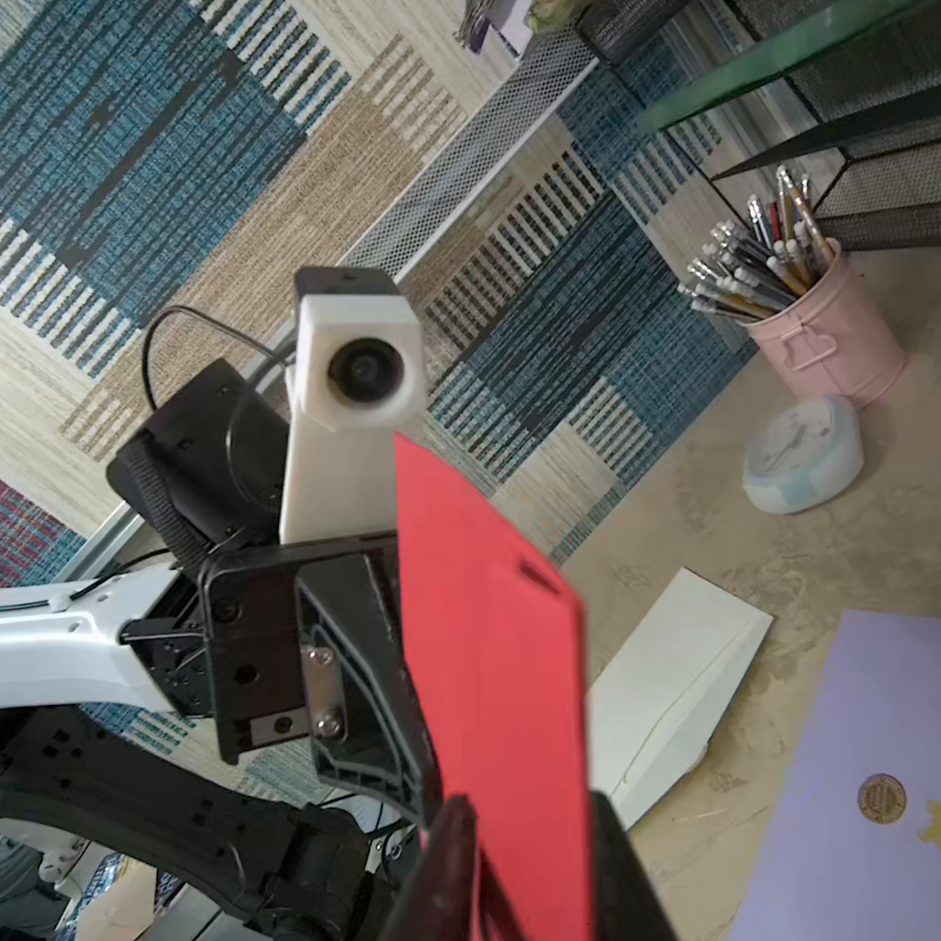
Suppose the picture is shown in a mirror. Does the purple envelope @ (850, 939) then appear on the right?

No.

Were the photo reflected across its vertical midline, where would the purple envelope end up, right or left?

Left.

